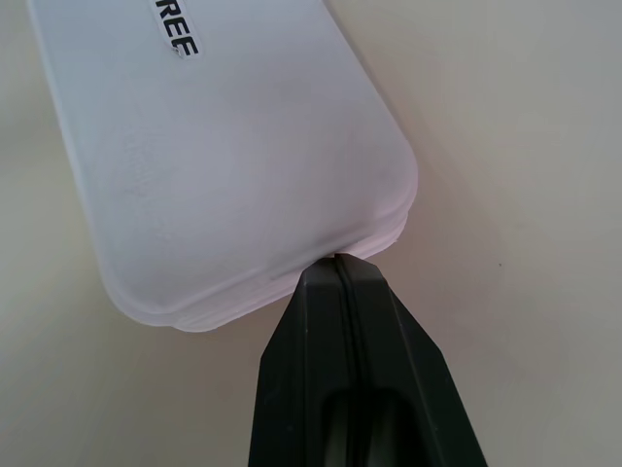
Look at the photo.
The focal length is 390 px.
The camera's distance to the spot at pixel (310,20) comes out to 4.4in.
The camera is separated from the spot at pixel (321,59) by 4.2in.
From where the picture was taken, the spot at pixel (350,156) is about 3.8in away.
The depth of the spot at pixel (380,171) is 3.8in.
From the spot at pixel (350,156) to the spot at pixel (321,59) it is 1.3in.
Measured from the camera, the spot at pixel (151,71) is 4.1in away.
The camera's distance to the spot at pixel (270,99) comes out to 4.0in.
